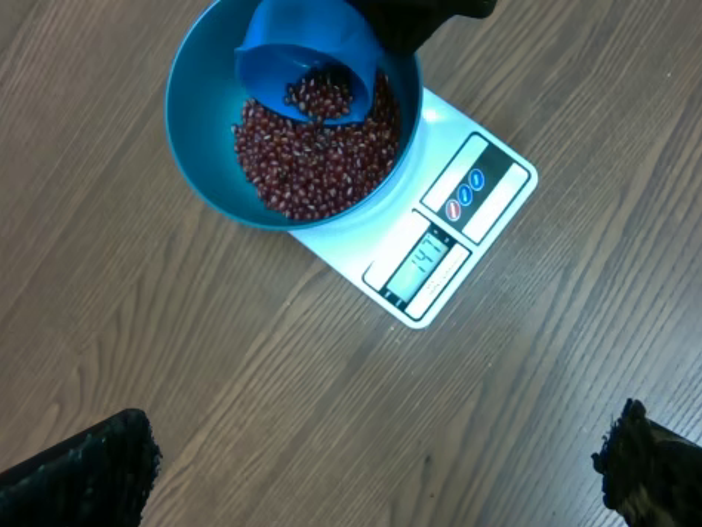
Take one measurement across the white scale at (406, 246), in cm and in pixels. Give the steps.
Physical size ~ 15.1 cm
Edge pixels: (356, 284), (481, 126)
Apparent size = sqrt((481 - 356)**2 + (284 - 126)**2) = 201 px
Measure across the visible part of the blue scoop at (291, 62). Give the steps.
Physical size ~ 8.4 cm
Edge pixels: (236, 62), (376, 62)
Apparent size = 376 - 236 = 140 px
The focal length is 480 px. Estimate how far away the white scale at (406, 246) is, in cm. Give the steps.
Depth = focal length * physical size / apparent size = 480 * 15.1 / 201 = 36.1 cm
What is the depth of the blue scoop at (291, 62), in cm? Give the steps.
Depth = focal length * physical size / apparent size = 480 * 8.4 / 140 = 28.8 cm
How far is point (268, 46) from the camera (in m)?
0.274
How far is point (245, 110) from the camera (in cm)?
35.9
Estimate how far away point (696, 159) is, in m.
0.354
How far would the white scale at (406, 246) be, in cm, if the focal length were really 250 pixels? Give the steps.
Depth = focal length * physical size / apparent size = 250 * 15.1 / 201 = 18.8 cm
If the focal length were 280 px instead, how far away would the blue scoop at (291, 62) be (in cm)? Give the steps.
Depth = focal length * physical size / apparent size = 280 * 8.4 / 140 = 16.8 cm
